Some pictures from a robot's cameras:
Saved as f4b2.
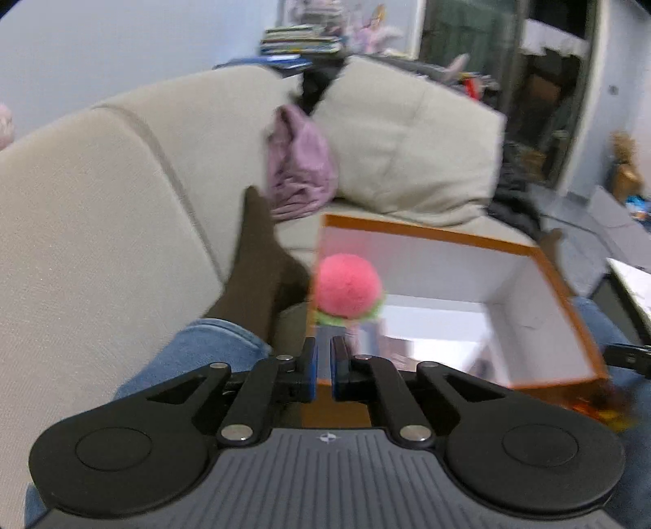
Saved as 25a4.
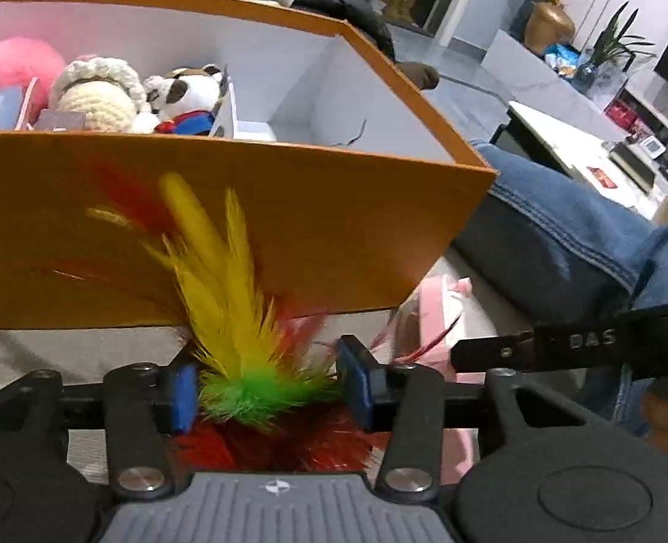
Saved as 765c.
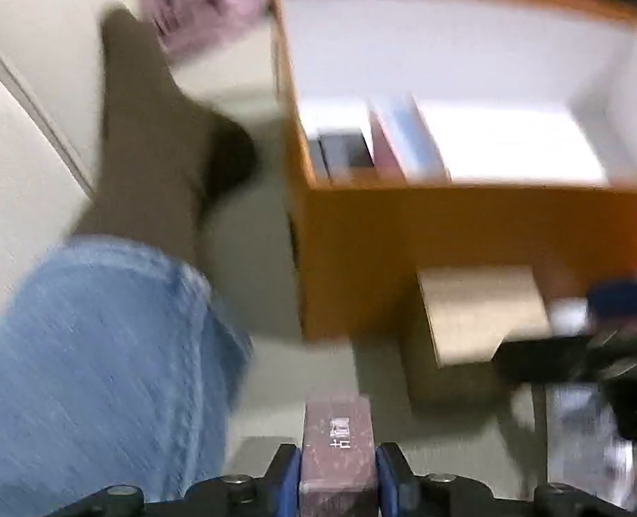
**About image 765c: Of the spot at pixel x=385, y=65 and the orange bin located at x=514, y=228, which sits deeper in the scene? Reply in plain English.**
The spot at pixel x=385, y=65 is farther.

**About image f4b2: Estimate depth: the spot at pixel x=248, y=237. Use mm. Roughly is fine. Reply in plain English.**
About 437 millimeters.

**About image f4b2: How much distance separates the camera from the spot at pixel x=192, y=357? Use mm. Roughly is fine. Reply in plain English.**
It's about 227 millimeters away.

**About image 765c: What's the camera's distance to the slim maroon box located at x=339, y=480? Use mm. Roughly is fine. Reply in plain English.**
I'd estimate 120 millimeters.

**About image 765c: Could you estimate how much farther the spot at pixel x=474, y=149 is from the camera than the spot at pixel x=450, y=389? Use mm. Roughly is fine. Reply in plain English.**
Just about 146 millimeters.

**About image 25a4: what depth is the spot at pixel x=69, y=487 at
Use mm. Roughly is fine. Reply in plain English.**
Somewhere near 52 millimeters.

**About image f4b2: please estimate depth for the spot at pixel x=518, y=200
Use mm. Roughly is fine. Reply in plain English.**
Approximately 660 millimeters.

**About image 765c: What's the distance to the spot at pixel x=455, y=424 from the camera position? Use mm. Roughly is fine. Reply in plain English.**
Estimated at 250 millimeters.

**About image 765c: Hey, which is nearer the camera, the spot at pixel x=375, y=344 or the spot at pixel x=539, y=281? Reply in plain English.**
The closer one is the spot at pixel x=539, y=281.

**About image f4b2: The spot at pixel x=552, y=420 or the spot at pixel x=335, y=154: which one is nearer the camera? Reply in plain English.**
The spot at pixel x=552, y=420 sits closer.

